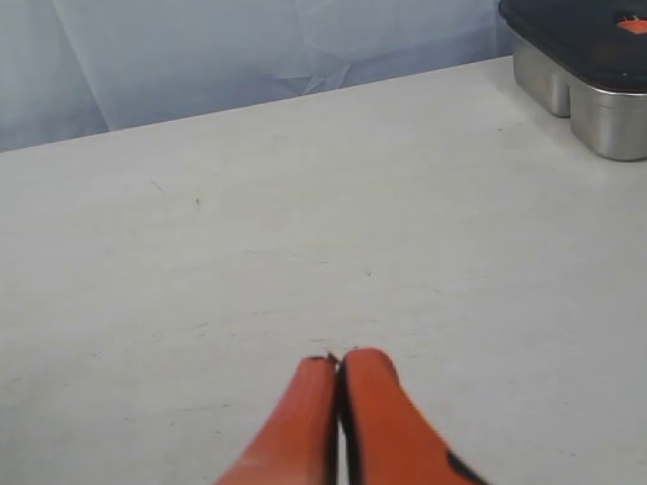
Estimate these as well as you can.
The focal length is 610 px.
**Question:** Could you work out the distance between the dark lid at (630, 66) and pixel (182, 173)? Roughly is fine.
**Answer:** I get 38 cm.

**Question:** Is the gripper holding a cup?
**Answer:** No, there is no cup in the gripper.

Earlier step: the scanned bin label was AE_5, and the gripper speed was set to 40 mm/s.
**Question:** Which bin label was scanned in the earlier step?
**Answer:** AE_5

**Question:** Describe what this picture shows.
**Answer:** A pale, mostly empty tabletop is seen from above a gripper, with metal containers under a dark lid at the top right and a light sheet along the back edge.

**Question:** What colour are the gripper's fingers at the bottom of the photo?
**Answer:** Orange-red

